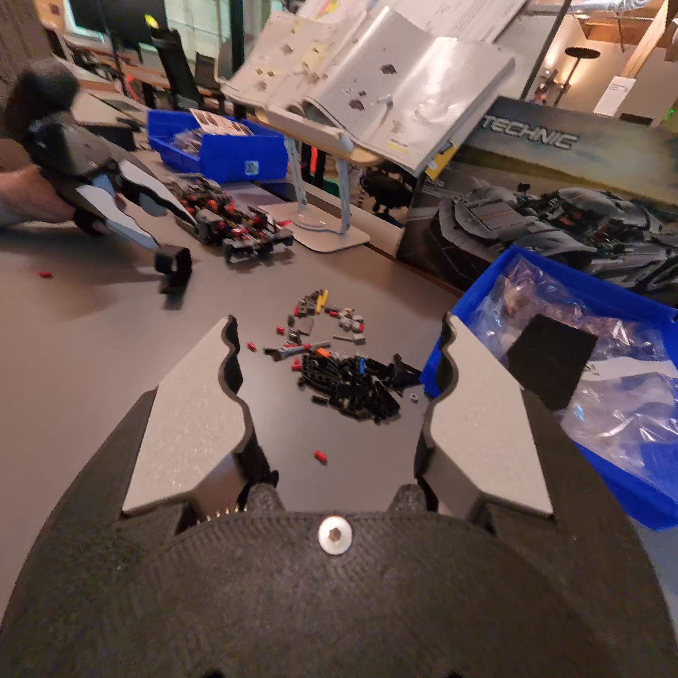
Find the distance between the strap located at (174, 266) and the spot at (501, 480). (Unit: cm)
39.8 cm

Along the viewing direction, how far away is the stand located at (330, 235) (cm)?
57.9 cm

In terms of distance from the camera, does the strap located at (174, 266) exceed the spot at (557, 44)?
nope

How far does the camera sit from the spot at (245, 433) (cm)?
7.2 cm

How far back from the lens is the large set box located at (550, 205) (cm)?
38.9 cm

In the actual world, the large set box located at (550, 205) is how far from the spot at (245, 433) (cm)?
49.1 cm

